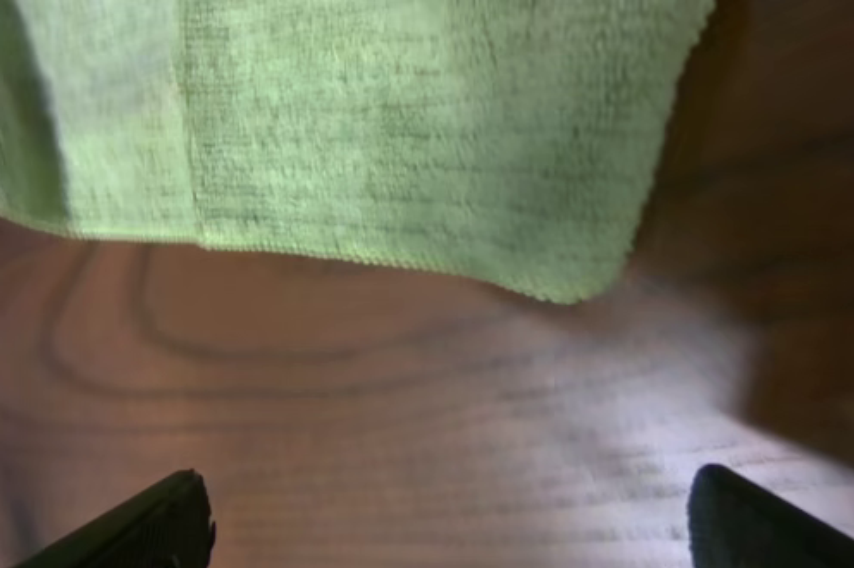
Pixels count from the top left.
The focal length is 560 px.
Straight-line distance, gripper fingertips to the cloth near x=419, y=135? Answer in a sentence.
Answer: From the fingertips, the distance to the cloth near x=419, y=135 comes to 3.4 in.
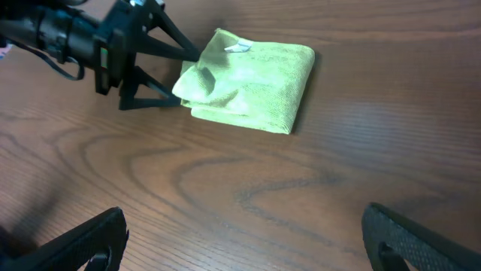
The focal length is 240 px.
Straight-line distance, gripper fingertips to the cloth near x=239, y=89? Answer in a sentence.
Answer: From the fingertips, the distance to the cloth near x=239, y=89 comes to 7.8 in.
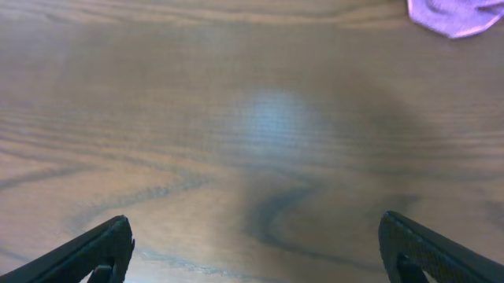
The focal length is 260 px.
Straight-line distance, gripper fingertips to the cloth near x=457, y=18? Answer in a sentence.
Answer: From the fingertips, the distance to the cloth near x=457, y=18 comes to 11.6 in.
